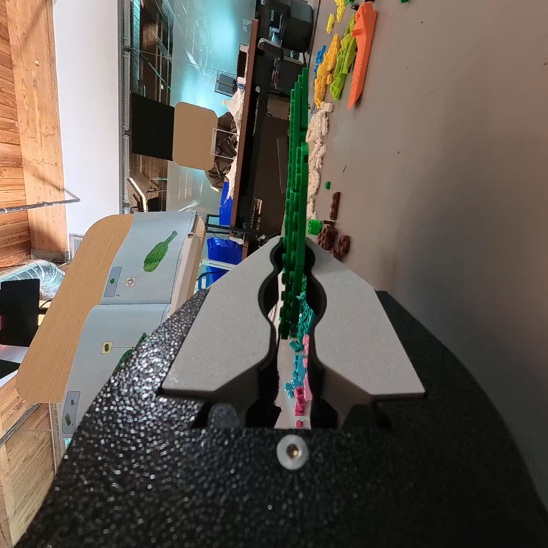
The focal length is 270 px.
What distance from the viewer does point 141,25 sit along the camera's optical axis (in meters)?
3.215

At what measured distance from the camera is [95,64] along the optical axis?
320.3 centimetres

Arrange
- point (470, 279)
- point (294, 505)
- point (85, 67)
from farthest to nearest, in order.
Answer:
point (85, 67) → point (470, 279) → point (294, 505)

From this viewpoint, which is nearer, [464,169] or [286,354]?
[464,169]

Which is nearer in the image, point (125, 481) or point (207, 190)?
point (125, 481)

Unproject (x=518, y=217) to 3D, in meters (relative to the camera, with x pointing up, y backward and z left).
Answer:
(0.017, -0.076, -0.074)

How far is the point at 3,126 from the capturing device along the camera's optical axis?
307.3 centimetres

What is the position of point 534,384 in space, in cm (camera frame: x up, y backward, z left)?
(-2.9, -6.8, -7.0)

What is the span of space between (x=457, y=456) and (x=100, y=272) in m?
0.557

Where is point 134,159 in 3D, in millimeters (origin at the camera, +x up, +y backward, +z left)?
(1585, -3776, 1897)

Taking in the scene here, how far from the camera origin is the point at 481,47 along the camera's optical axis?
95 millimetres

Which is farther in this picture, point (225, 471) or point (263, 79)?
point (263, 79)

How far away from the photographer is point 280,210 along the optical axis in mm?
621

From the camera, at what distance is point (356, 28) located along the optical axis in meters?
0.203

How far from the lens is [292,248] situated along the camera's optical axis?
11.2cm

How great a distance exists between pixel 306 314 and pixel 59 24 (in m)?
4.621

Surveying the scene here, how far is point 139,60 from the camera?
3.337 meters

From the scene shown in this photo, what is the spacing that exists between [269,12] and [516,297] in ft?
14.874

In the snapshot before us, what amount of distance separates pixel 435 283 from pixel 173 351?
101 millimetres

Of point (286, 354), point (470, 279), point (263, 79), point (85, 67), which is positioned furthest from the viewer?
point (85, 67)

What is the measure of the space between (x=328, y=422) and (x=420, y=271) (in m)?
0.131

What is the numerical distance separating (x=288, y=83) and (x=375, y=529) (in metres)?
0.597

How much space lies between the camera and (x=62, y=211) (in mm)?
3633
